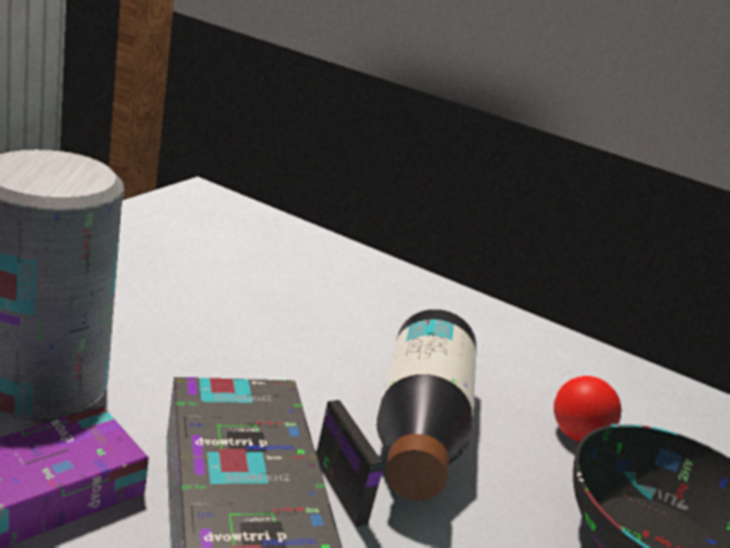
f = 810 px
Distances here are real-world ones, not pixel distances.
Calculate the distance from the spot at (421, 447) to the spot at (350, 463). 35 mm
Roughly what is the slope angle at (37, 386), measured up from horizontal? 90 degrees
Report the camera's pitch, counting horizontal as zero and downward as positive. 25 degrees
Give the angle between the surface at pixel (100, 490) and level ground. 90 degrees
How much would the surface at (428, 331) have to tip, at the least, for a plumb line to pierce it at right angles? 19 degrees
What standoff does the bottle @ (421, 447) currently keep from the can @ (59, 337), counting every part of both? 144 mm
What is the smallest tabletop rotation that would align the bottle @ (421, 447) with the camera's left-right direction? 81 degrees
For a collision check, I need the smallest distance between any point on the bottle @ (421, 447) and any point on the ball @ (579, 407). 51 mm
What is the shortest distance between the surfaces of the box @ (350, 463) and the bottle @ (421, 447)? 9 mm
